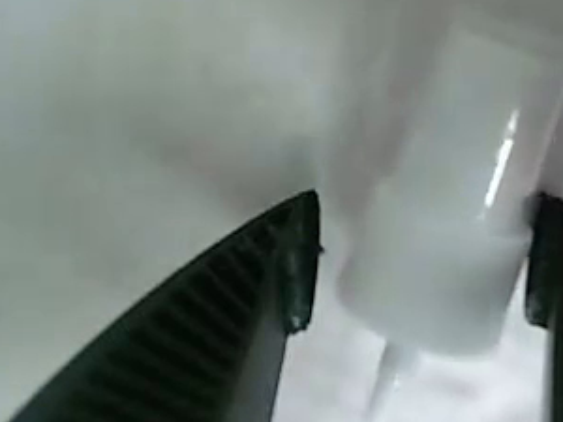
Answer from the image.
Query: What distance separates pixel column 179, row 49 from the camera in cm? Answer in JSON.
Result: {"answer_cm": 13.3}
Query: Of pixel column 220, row 8 and pixel column 102, row 377, which sits deeper in the scene? Answer in JSON.
Result: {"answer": "pixel column 220, row 8"}
Query: What distance separates pixel column 220, row 8 from pixel column 258, row 336 in cm? Answer in JSON.
Result: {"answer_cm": 5.1}
Query: quick check: pixel column 258, row 336 or pixel column 216, row 180 closer to cam? Answer in JSON.
Result: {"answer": "pixel column 258, row 336"}
Query: Work out how far pixel column 404, row 383 is from the camera's viewpoint. Give it in cm. Answer in JSON.
Result: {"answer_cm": 14.7}
Query: Between pixel column 179, row 49 and pixel column 216, row 180, what's the distance in cm? Answer in JSON.
Result: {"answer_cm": 2.2}
Query: i need the depth for pixel column 436, row 4
Give it in cm. Answer in JSON.
Result: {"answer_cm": 12.7}
Query: distance from pixel column 436, row 4 to pixel column 404, row 383 in cm? Answer in JSON.
Result: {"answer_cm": 6.5}
